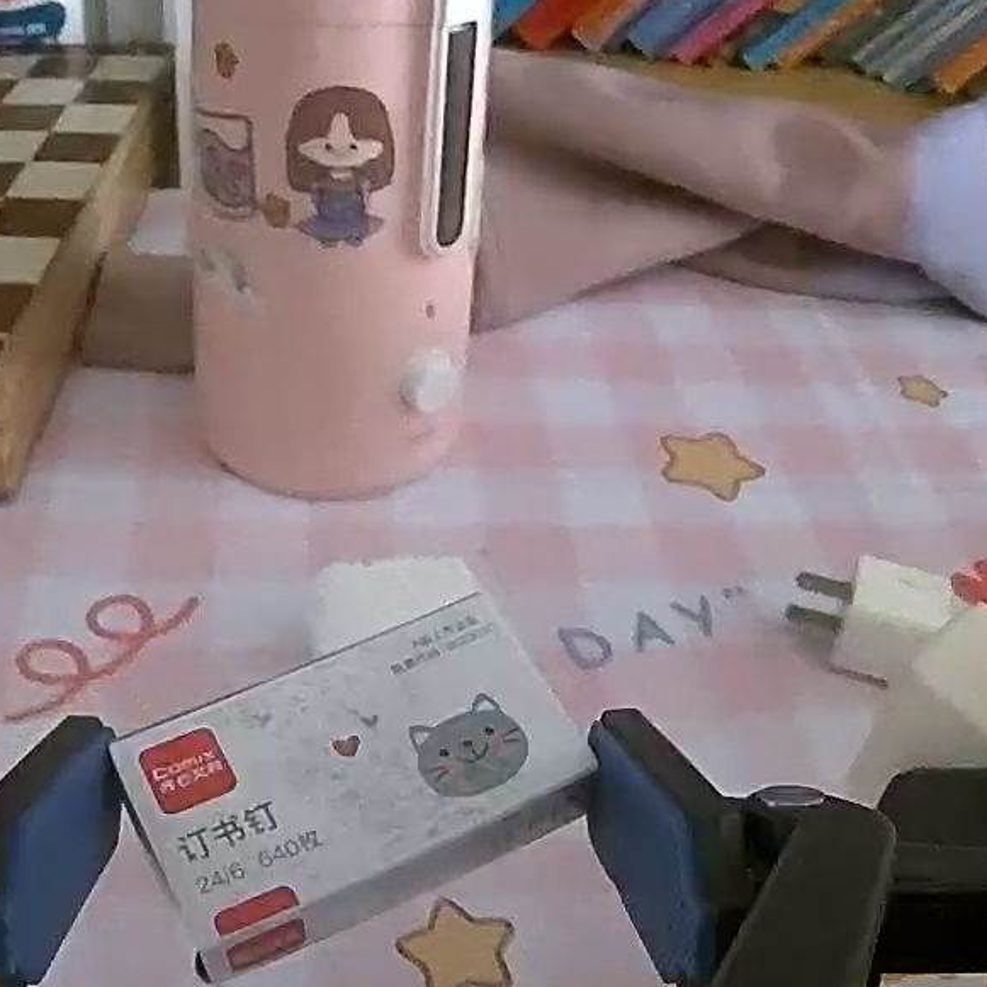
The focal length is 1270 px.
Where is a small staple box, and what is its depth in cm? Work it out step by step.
Position in the image: (371, 775)
Edge pixels: (159, 866), (551, 695)
Size in the image = √((551 − 159)² + (866 − 695)²) = 428 px
Real size ≈ 4.9 cm
Depth = focal length × real size ÷ size in the image = 1270 × 4.9 ÷ 428 = 14.5 cm
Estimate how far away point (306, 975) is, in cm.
25.6
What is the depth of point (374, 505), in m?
0.383
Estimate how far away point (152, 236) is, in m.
0.505
